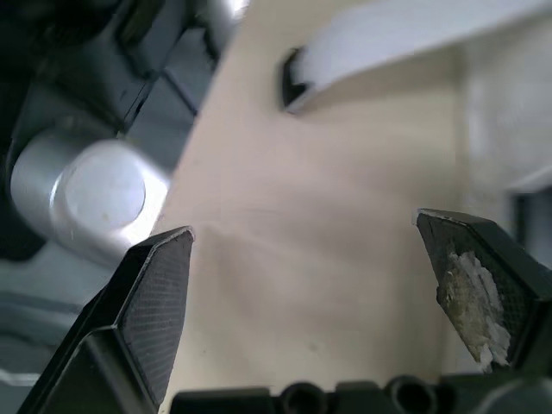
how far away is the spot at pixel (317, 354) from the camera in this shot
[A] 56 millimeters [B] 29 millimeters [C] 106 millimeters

[C] 106 millimeters

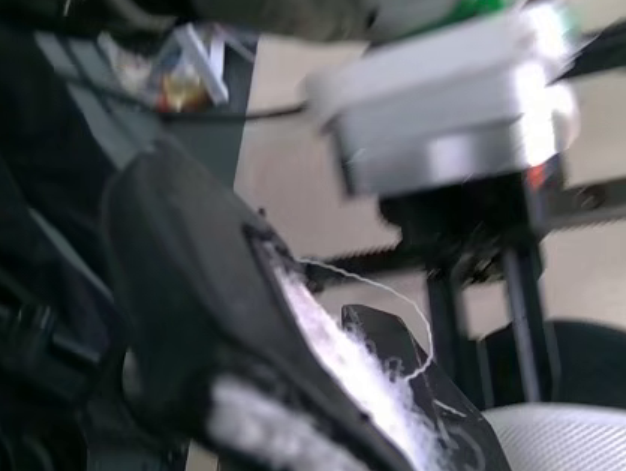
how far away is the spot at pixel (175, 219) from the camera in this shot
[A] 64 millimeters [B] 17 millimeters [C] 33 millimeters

[A] 64 millimeters

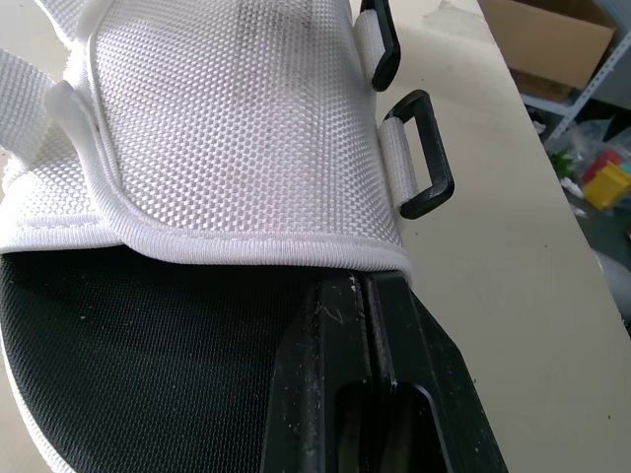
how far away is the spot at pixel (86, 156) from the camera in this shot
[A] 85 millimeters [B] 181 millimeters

[A] 85 millimeters

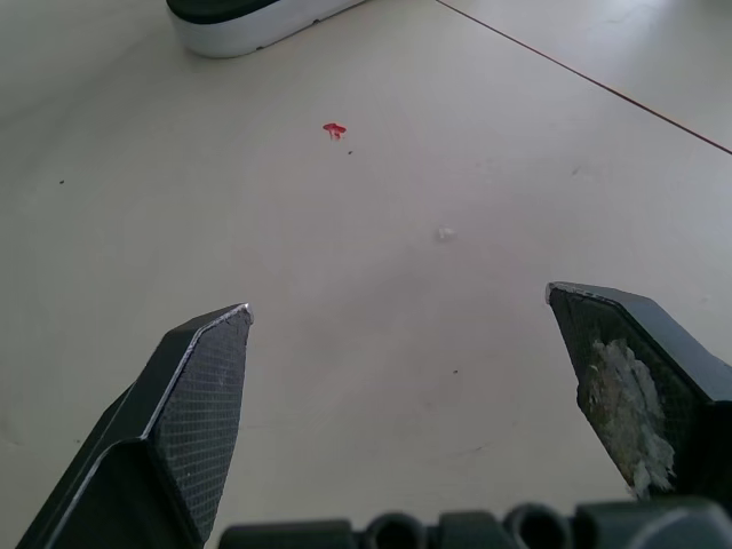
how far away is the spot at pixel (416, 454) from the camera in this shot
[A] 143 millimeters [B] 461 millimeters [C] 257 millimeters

[A] 143 millimeters

